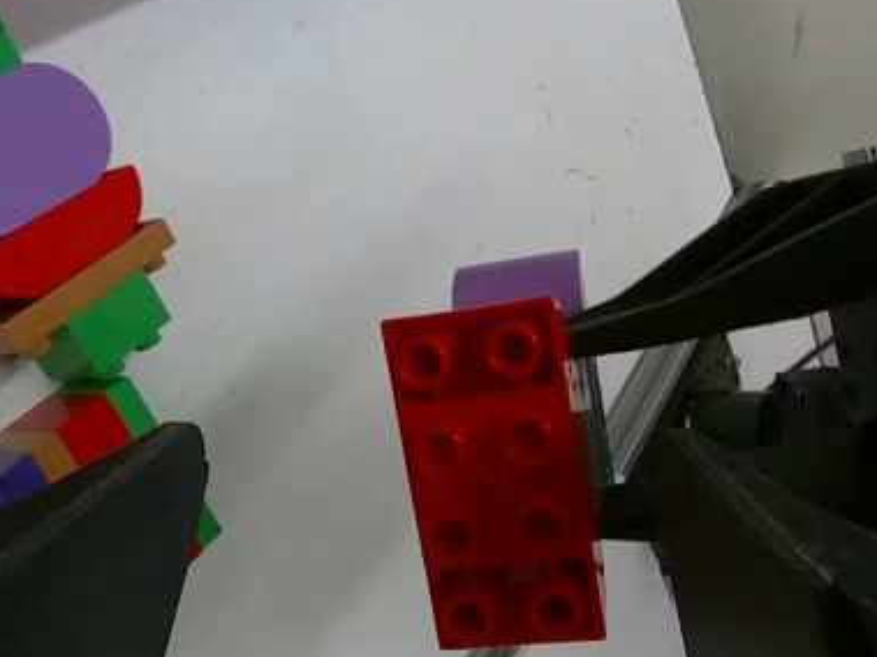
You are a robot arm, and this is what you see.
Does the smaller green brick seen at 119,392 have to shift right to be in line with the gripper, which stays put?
yes
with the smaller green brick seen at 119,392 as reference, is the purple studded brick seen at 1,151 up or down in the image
up
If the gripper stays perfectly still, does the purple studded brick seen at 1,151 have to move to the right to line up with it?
yes
